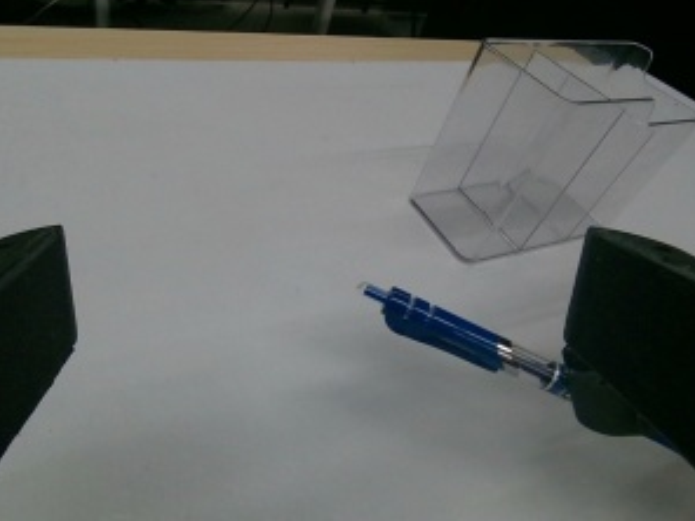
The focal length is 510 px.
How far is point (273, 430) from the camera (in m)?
0.19
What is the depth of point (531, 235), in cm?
28.9
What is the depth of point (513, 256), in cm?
29.8
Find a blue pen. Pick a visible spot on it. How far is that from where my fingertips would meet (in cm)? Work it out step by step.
Where the fingertips would meet: at (330, 273), depth ≈ 11.4 cm
Blue pen: at (419, 320), depth ≈ 19.5 cm
Forward = object depth - fingertip depth = 19.5 - 11.4 = 8.1 cm
Right of the fingertips ≈ 4.1 cm
Down from the fingertips ≈ 2.3 cm
Distance = √(forward² + right² + down²) = √(8.1² + 4.1² + 2.3²) = 9.4 cm
